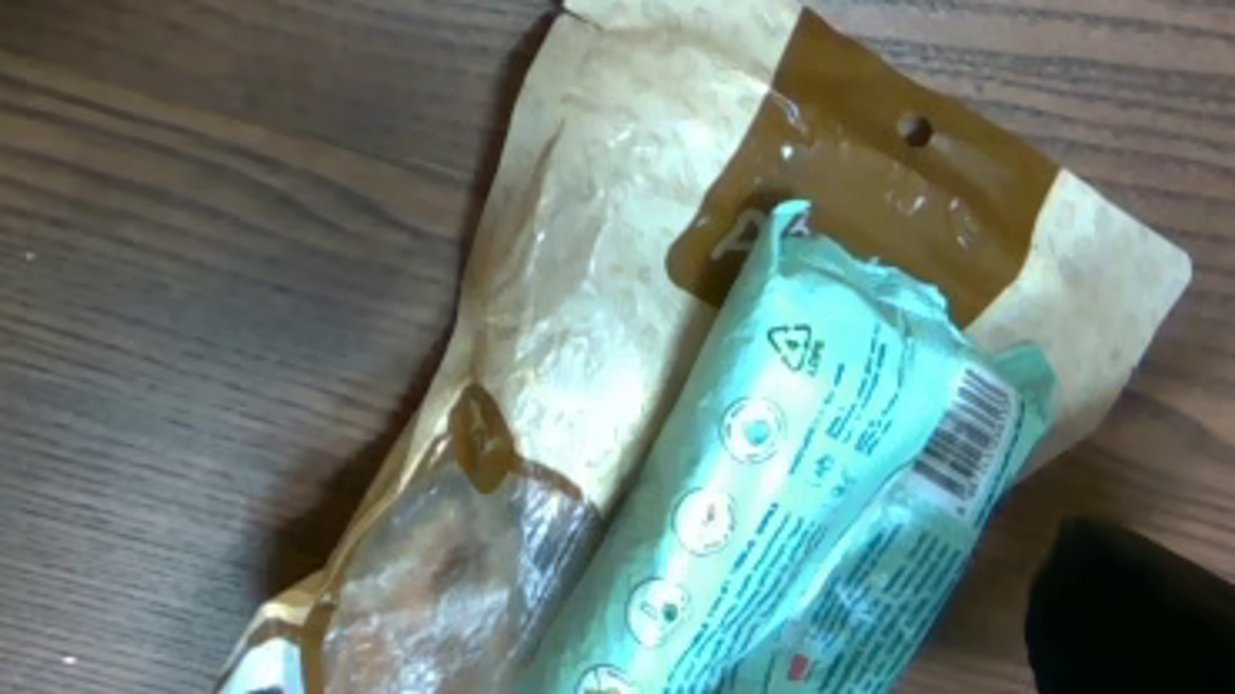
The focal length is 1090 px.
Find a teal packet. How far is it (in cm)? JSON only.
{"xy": [849, 435], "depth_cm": 20.0}
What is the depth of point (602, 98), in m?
0.218
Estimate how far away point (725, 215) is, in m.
0.215
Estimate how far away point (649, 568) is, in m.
0.215
